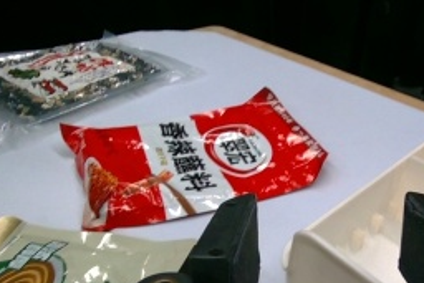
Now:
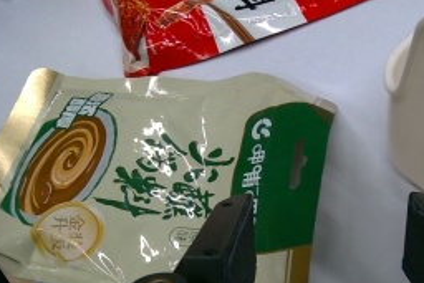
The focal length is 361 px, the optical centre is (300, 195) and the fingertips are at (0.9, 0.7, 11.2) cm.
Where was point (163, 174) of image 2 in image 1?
out of view
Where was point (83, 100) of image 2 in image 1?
[40, 246]
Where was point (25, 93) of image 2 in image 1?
out of view
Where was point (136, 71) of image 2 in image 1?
[93, 227]
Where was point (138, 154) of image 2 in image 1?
out of view
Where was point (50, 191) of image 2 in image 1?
out of view
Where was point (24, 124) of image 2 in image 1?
out of view
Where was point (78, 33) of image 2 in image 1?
[48, 189]
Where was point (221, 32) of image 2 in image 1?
[170, 204]
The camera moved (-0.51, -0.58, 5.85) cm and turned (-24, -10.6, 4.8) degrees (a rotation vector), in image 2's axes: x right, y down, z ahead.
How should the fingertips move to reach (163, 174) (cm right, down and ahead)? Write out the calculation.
Same point in image 1: out of view, so can't triangulate
Estimated depth ~ 17.6 cm
Right of the camera = (x - centre x) * depth / focal length = (163 - 300) * 17.6 / 361 = -6.7 cm
Down from the camera = (y - centre y) * depth / focal length = (174 - 195) * 17.6 / 361 = -1.0 cm
Offset = (right, down, depth) - fingertips = (-6.7, -1.0, 17.6) - (0.9, 0.7, 11.2) = (-7.6, -1.7, 6.4) cm
Would the fingertips close on that exact spot? no
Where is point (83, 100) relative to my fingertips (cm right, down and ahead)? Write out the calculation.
Same point in image 1: (40, 246)
Lens distortion: small
Without the rotation = (40, 246) rotated by (24, 10.6, -4.8) degrees = (126, 112)
Parallax in x = 126 - 83 = 43 px
Pixels from centre = 126 - 300 = -174 px
Depth = (focal length * move right - pixels from centre * move ahead) / parallax = (361 * (-0.51) - (-174) * 5.85) / 43 = (-184.11 - (-1017.9)) / 43 = 833.79 / 43 = 19.4 cm
Right of the camera ~ -11.8 cm
Down from the camera ~ -5.2 cm
Offset = (right, down, depth) - fingertips = (-11.8, -5.2, 19.4) - (0.9, 0.7, 11.2) = (-12.7, -5.9, 8.2) cm
Would the fingertips close on that exact spot? no
